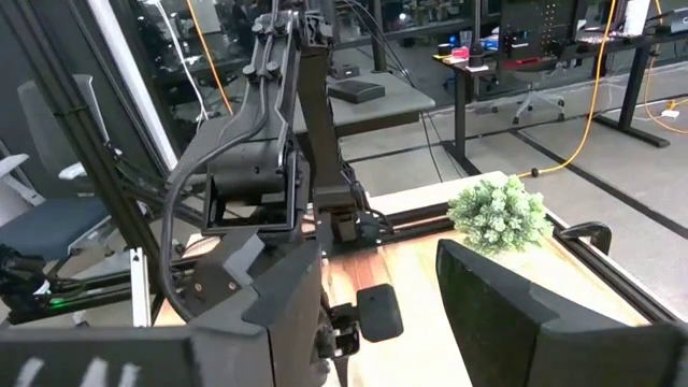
Along the viewing direction, how far away is the spot at pixel x=128, y=65? Tell me briefly.
Depth: 2.91 m.
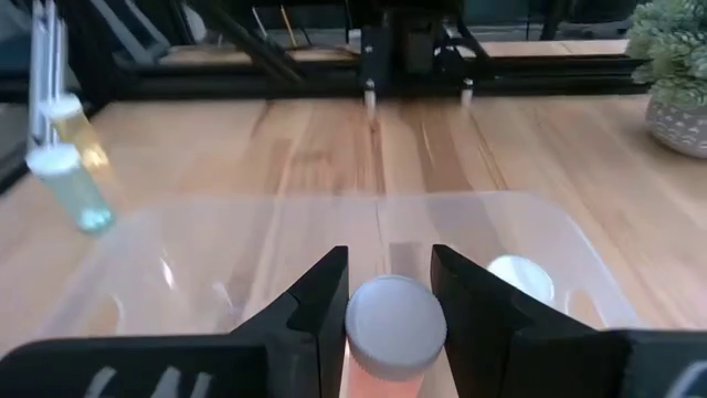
Along the viewing direction, how far away is the spot at pixel x=451, y=184? Tell me briefly.
Depth: 0.29 m.
